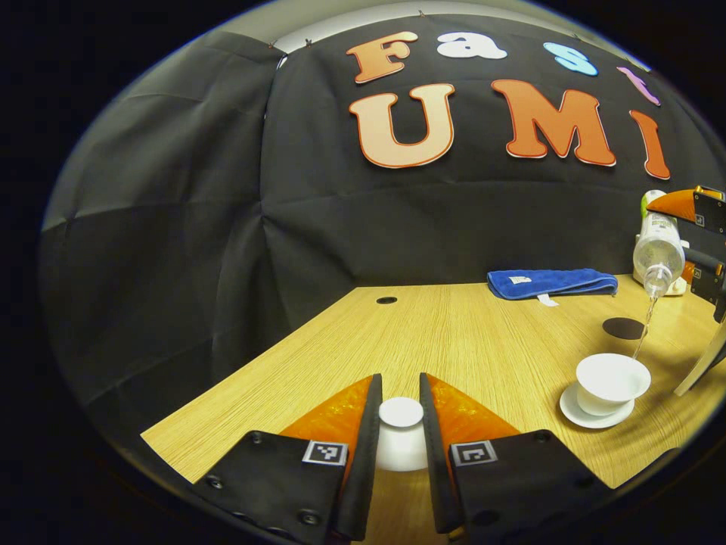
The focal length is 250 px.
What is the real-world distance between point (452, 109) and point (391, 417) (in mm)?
758

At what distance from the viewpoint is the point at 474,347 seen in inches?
13.19

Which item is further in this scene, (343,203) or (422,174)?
(343,203)

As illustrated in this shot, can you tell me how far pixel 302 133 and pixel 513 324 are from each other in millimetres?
831

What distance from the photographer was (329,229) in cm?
72.1

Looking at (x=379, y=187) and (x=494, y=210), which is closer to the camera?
(x=494, y=210)

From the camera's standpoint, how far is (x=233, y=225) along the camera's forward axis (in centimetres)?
58.2

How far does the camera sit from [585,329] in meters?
0.275

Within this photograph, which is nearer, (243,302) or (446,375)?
(446,375)

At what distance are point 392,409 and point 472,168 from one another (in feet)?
2.140

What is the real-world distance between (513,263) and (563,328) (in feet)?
1.036

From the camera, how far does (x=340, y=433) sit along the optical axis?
0.081 metres

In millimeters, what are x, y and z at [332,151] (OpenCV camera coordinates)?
(-106, -417, 656)

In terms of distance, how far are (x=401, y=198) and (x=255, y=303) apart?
537 millimetres

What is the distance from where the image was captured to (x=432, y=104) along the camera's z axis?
20.24 inches

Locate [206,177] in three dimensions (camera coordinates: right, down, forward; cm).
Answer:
(-41.0, -27.1, 48.1)

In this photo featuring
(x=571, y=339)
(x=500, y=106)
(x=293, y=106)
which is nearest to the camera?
(x=571, y=339)

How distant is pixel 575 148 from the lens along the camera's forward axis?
1.230 ft

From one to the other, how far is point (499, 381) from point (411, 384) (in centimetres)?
11.1

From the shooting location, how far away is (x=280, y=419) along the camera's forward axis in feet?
0.695

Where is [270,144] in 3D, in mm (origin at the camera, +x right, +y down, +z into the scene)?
(-317, -466, 644)

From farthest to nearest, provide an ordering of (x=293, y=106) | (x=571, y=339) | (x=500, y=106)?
(x=293, y=106) → (x=500, y=106) → (x=571, y=339)

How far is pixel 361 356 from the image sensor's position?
0.358 m
